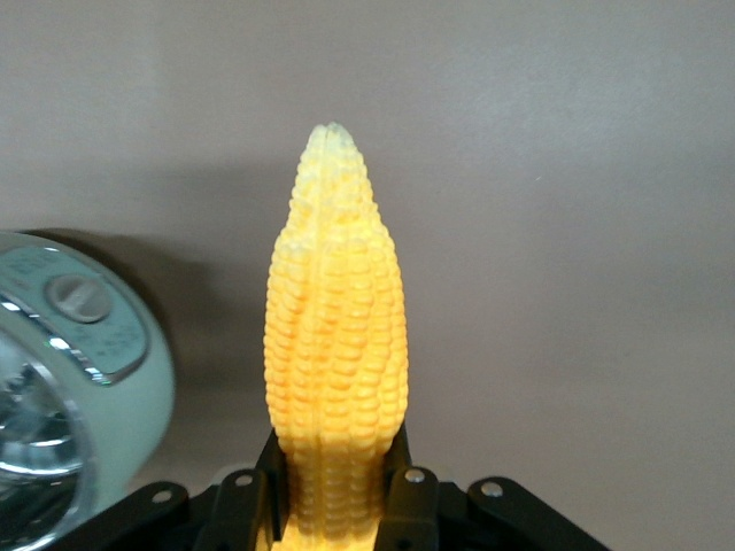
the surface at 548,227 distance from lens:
0.366 meters.
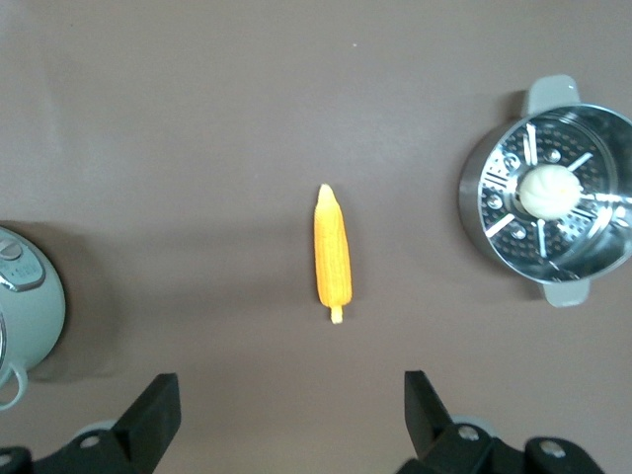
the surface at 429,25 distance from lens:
0.542 meters.
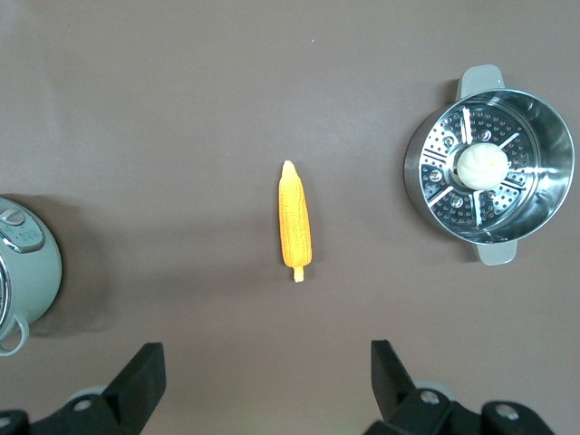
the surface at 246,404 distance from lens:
0.671 meters.
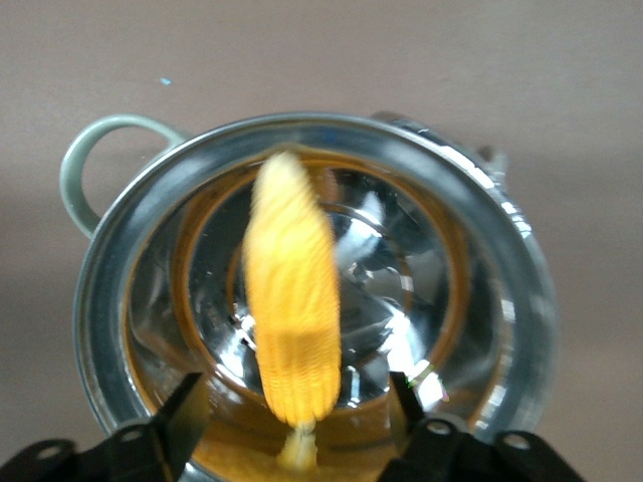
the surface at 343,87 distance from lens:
0.286 meters.
